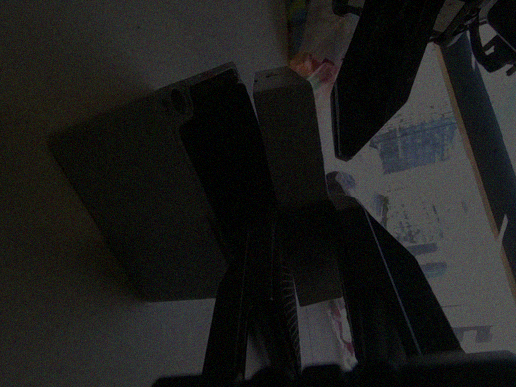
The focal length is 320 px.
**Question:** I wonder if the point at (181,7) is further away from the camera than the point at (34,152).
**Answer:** Yes

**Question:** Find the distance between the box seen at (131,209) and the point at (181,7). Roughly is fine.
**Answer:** 142 mm

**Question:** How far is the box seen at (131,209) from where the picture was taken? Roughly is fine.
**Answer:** 103 mm

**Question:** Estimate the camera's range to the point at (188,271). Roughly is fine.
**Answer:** 110 mm

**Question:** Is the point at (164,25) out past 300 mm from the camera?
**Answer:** No

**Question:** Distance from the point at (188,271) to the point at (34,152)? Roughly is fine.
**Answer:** 59 mm

